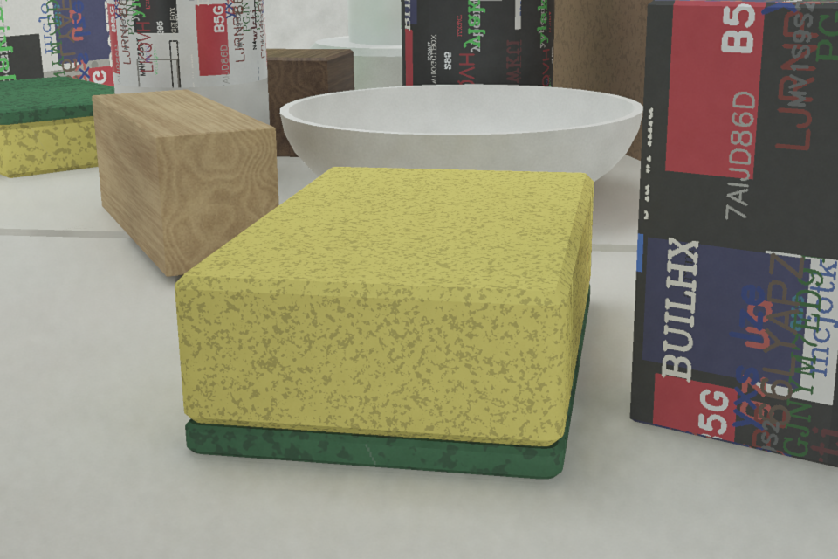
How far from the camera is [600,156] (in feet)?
1.22

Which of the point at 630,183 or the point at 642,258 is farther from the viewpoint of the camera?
the point at 630,183

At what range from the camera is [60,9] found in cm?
82.7

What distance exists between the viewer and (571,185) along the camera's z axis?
28.3cm

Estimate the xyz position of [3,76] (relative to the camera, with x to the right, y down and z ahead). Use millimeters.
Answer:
(-288, -141, 794)

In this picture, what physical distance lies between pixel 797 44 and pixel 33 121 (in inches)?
13.98

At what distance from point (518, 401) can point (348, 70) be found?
0.35 meters

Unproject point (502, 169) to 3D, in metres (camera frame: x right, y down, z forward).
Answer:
(0.026, -0.034, 0.355)

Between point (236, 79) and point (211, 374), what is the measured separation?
0.24m

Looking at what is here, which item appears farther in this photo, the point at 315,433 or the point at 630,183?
the point at 630,183

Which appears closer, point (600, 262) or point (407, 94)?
point (600, 262)

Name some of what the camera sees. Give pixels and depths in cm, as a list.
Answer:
- sponge (395,323): 20.3 cm

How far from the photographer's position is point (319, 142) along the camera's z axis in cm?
37.0

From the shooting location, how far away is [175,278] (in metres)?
0.34

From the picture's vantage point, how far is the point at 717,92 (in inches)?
8.07

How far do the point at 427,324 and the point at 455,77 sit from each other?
28.6 cm

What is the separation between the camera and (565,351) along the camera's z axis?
202 millimetres

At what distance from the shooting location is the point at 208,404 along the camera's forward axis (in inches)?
8.45
